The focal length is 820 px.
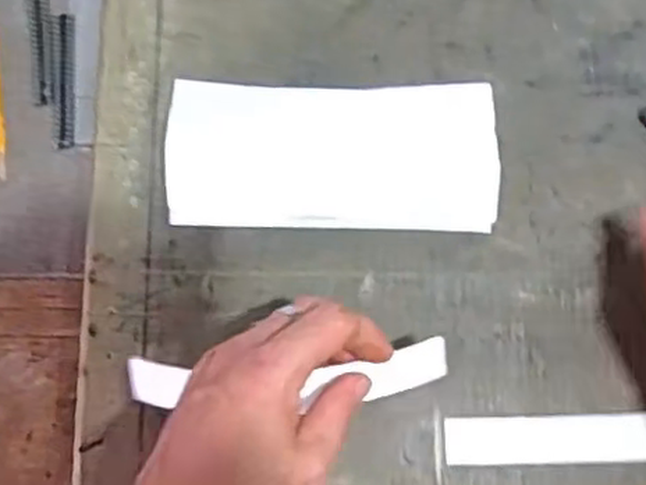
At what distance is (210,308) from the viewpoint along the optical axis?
0.495 metres

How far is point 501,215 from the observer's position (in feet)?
1.614

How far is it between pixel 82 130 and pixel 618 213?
0.339 m

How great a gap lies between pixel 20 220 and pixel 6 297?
0.160 feet

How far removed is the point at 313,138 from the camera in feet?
1.662

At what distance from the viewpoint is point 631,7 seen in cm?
50.9

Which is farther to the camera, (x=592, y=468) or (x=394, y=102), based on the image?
(x=394, y=102)

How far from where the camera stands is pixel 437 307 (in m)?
0.488

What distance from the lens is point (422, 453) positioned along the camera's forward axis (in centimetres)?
47.5

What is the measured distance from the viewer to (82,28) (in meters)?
0.539

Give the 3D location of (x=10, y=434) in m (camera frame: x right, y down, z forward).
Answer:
(-0.189, 0.116, 0.509)

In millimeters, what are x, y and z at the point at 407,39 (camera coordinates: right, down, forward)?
(53, -128, 513)

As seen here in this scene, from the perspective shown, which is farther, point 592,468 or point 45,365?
point 45,365

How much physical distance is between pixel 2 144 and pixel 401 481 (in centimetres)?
32.6

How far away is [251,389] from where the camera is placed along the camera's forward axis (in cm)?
35.8

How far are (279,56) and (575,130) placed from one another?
0.189 meters

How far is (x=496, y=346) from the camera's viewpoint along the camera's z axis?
48.0 cm

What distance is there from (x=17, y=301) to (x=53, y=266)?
0.030 metres

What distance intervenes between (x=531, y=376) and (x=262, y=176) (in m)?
0.198

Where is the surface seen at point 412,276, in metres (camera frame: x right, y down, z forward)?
(0.054, 0.020, 0.491)
